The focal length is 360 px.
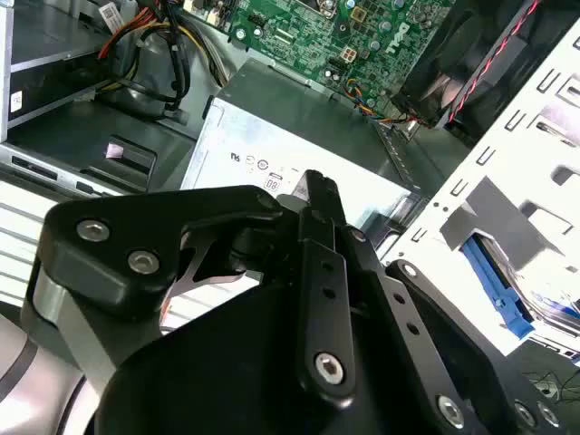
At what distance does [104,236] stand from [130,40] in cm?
30.0

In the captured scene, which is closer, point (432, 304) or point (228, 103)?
point (432, 304)

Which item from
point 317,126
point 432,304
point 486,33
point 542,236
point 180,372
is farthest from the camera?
point 542,236

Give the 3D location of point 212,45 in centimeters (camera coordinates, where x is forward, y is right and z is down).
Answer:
(31.1, -6.7, -14.8)

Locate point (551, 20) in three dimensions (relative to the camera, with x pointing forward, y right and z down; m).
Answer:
(0.166, 0.123, -0.091)

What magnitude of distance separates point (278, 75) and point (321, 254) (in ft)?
0.866

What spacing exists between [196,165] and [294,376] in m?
0.178

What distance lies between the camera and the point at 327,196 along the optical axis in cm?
14.1

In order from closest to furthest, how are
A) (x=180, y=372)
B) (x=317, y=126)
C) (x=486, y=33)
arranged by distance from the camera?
1. (x=180, y=372)
2. (x=486, y=33)
3. (x=317, y=126)

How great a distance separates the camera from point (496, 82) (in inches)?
7.31

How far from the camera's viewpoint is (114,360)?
0.064 metres

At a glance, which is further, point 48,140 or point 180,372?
point 48,140

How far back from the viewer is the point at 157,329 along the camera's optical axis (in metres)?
0.073

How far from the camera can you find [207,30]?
30.8cm

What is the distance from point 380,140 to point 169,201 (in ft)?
0.785

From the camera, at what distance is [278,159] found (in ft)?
0.707

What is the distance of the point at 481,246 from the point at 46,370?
1.576 feet

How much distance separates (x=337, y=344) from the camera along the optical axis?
0.068m

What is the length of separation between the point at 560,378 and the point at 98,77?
2374mm

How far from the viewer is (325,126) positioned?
0.253 meters

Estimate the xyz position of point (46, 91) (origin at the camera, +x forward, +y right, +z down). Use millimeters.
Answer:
(242, -166, -84)

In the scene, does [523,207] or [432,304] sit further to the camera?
[523,207]

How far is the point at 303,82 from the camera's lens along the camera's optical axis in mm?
330
